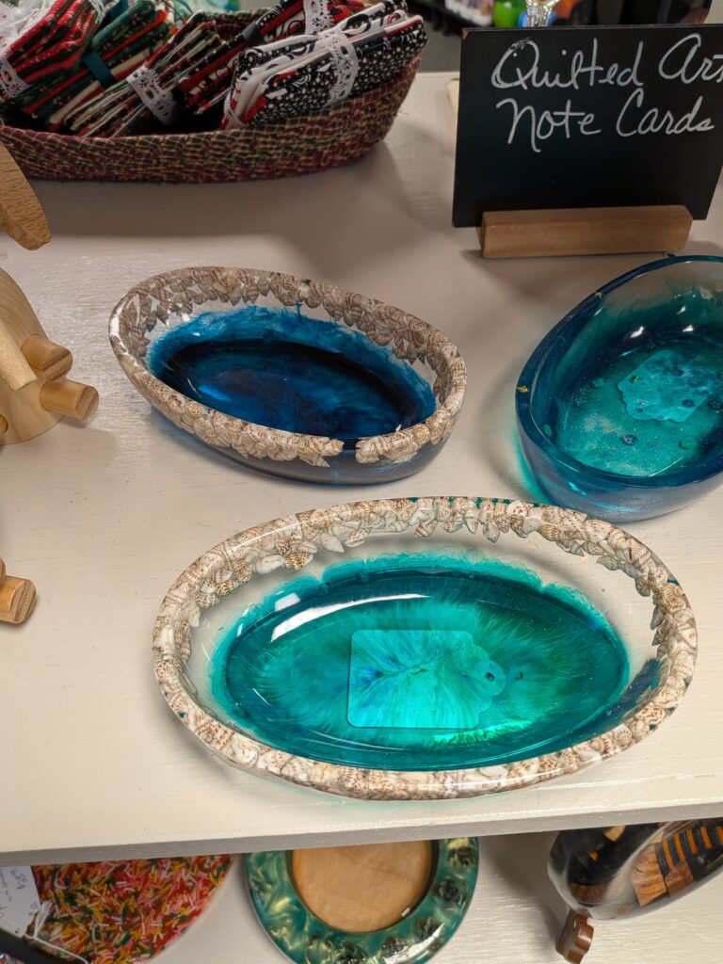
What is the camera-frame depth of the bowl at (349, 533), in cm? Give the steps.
Edges: (151, 645), (698, 645)
Real size across the line of sight ≈ 26.9 cm
Size in the image = 698 - 151 = 547 px
Focal length ≈ 670 px
Distance = focal length × real size / size in the image = 670 × 26.9 / 547 = 32.9 cm
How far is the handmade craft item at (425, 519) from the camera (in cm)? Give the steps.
Edges: (152, 646), (698, 646)
Real size across the line of sight ≈ 26.9 cm
Size in the image = 698 - 152 = 546 px
Distance = focal length × real size / size in the image = 670 × 26.9 / 546 = 33.0 cm
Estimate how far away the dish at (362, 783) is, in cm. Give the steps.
Edges: (151, 646), (697, 646)
Real size across the line of sight ≈ 26.8 cm
Size in the image = 697 - 151 = 546 px
Distance = focal length × real size / size in the image = 670 × 26.8 / 546 = 32.9 cm
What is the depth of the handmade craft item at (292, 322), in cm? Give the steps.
Edges: (109, 317), (457, 420)
Real size across the line of sight ≈ 24.6 cm
Size in the image = √((457 - 109)² + (420 - 317)²) = 363 px
Distance = focal length × real size / size in the image = 670 × 24.6 / 363 = 45.4 cm
